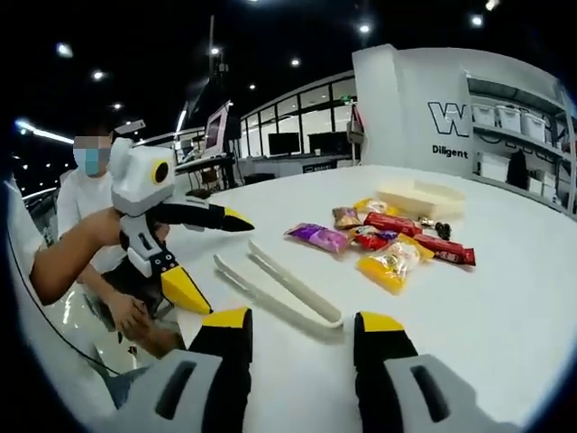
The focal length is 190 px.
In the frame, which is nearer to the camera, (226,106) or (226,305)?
(226,305)

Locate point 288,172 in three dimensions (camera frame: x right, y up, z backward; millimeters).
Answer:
(-130, 702, -2404)

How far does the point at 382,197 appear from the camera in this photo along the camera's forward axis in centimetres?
31.5

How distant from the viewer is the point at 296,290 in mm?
156

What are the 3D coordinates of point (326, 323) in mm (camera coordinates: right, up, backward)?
(19, -68, -120)

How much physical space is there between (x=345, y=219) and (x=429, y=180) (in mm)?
582

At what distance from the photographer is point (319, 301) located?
0.139 meters

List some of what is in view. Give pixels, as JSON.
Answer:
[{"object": "shallow container", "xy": [422, 198]}]

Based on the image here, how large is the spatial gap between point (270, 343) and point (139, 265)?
0.419ft

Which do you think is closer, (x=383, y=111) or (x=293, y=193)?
(x=293, y=193)

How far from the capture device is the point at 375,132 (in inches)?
89.47

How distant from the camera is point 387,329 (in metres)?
0.079

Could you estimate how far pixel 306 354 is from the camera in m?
0.099

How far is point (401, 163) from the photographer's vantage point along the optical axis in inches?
86.42

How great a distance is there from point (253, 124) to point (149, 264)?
6157 millimetres

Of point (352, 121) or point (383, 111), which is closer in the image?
point (383, 111)

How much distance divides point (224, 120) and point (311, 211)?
2.156 feet

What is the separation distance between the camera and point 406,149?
7.010ft
